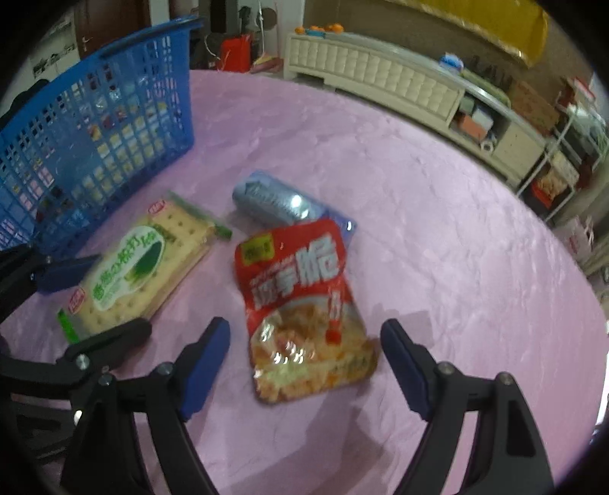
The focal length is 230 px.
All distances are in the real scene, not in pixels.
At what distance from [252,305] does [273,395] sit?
5.3 centimetres

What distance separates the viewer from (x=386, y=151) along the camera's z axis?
0.23 metres

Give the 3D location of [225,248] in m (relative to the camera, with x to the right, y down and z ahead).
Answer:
(-0.056, -0.008, 0.156)

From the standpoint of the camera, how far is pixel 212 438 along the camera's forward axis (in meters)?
0.10

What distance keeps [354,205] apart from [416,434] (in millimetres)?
178

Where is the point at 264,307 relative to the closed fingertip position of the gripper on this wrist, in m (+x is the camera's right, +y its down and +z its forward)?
(-0.024, -0.009, 0.001)

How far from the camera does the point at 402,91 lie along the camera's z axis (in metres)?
0.96

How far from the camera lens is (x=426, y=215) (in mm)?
189

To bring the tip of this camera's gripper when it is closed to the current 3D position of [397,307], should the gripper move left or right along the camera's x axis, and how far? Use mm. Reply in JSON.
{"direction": "right", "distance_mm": 62}

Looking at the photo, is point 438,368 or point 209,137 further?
point 209,137

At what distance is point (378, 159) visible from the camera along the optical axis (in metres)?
0.22

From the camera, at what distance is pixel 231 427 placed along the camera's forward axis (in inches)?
4.12

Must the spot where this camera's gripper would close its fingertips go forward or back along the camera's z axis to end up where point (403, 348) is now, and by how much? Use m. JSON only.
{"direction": "back", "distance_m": 0.045}

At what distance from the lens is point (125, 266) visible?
12.3cm

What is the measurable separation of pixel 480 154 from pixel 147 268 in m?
1.49

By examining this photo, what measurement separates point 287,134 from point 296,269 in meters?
0.17

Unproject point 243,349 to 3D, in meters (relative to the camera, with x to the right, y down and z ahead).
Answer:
(-0.036, 0.053, 0.128)

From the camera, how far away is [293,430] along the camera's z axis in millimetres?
107

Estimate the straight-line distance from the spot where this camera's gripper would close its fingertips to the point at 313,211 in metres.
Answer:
0.07

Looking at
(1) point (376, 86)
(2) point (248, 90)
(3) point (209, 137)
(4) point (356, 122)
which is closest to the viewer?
(3) point (209, 137)

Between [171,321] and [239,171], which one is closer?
[171,321]

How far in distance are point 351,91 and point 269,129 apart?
50.02 inches

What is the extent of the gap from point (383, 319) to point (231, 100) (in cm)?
33.9

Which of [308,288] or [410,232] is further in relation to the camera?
[410,232]

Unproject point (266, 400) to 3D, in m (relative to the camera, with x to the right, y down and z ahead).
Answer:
(-0.022, 0.081, 0.115)

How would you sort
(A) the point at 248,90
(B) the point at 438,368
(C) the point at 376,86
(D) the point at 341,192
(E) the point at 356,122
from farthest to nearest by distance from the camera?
(C) the point at 376,86 > (A) the point at 248,90 > (E) the point at 356,122 > (D) the point at 341,192 > (B) the point at 438,368

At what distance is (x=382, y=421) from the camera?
0.365ft
